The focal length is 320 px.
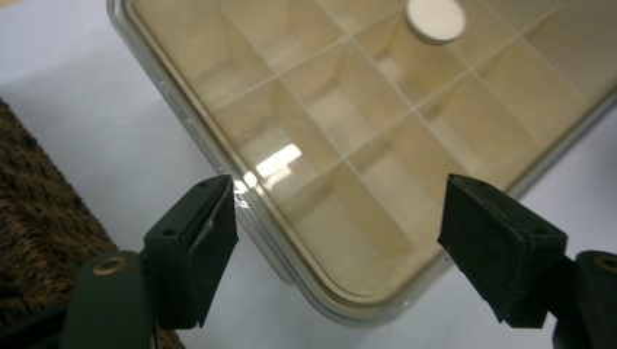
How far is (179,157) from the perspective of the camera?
210 millimetres

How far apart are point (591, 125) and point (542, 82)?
0.078 meters

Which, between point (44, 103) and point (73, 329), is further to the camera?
point (44, 103)

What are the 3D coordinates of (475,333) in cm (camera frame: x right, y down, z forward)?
(10.9, 10.4, 20.5)

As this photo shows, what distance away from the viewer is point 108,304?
0.055 metres

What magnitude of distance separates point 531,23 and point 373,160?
6.36 inches

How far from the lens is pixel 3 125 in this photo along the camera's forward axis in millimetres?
173

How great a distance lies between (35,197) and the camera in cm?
14.5

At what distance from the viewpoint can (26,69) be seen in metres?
0.213

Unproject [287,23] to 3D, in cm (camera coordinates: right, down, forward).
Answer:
(-1.7, -12.1, 25.2)

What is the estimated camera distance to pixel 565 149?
161mm

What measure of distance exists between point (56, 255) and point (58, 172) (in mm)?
87

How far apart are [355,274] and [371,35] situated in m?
0.163

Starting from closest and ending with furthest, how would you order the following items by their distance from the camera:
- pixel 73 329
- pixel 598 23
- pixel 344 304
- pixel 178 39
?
pixel 73 329, pixel 344 304, pixel 178 39, pixel 598 23

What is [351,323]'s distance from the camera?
0.123m

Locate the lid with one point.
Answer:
[342, 115]

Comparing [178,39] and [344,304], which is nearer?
[344,304]

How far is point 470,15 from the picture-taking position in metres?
0.248
